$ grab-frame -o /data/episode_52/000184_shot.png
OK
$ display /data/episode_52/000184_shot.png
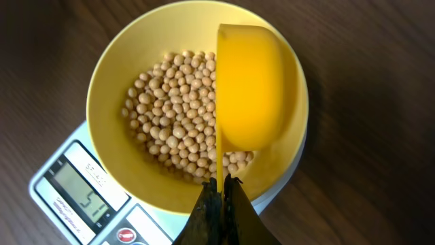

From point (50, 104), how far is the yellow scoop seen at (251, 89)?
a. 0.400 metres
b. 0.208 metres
b
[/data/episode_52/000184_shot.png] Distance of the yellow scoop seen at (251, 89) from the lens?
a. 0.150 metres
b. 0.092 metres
b
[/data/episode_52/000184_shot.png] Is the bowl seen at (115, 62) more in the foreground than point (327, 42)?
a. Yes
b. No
a
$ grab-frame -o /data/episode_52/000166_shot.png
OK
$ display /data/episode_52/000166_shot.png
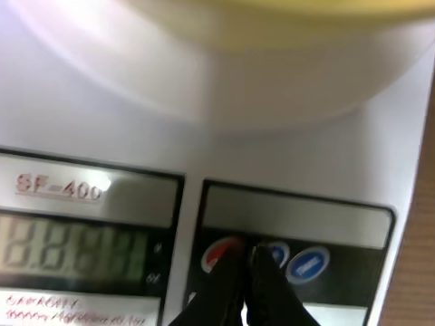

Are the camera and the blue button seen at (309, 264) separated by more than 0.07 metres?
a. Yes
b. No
a
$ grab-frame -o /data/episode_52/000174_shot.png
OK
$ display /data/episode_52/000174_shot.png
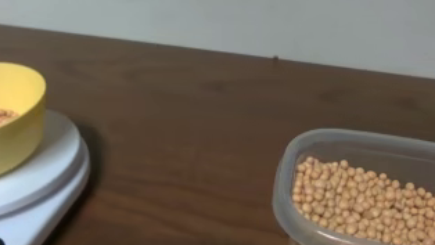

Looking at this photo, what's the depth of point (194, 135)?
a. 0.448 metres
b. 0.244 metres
a
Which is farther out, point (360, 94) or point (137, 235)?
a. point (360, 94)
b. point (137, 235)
a
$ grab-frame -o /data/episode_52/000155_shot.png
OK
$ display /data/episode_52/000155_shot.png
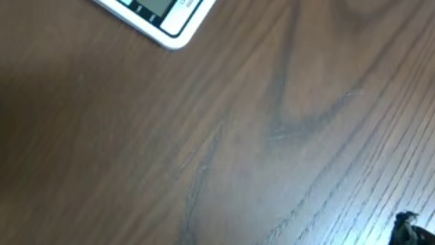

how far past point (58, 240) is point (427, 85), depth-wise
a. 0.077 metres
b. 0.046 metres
b
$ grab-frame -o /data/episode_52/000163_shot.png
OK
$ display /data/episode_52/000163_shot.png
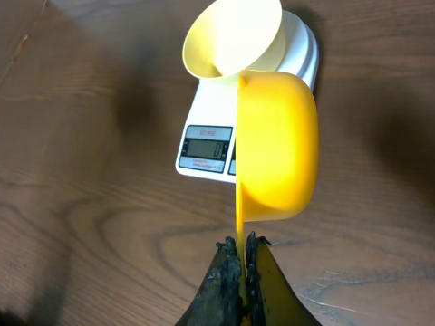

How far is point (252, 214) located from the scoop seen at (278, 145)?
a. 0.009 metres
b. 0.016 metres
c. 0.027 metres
c
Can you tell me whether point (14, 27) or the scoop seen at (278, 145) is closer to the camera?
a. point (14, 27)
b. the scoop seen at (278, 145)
b
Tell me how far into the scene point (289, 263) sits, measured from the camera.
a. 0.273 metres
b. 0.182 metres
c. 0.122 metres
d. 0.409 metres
a
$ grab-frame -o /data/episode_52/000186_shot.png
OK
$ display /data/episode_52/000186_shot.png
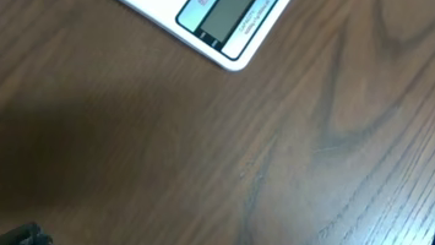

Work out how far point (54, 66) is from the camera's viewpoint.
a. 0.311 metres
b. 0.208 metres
a
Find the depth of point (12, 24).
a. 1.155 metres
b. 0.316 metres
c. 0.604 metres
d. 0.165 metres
b
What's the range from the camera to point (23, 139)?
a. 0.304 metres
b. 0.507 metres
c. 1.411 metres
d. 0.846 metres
a
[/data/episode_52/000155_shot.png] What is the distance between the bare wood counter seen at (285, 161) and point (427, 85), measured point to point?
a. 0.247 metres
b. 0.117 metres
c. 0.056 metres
b
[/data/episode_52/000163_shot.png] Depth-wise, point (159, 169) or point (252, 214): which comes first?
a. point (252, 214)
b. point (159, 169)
a
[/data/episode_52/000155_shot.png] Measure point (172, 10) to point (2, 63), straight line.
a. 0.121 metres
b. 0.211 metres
a
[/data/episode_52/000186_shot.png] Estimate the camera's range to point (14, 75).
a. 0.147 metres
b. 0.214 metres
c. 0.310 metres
c
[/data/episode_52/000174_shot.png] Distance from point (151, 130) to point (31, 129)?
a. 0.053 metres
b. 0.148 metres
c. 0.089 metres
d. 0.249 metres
b
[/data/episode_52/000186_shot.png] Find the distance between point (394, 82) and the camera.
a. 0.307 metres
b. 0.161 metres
a
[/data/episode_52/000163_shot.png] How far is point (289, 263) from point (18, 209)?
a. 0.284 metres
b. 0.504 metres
b
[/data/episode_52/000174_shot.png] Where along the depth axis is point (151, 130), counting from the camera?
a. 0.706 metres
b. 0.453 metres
b
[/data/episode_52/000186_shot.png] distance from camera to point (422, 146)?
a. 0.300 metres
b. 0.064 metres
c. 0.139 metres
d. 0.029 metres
a
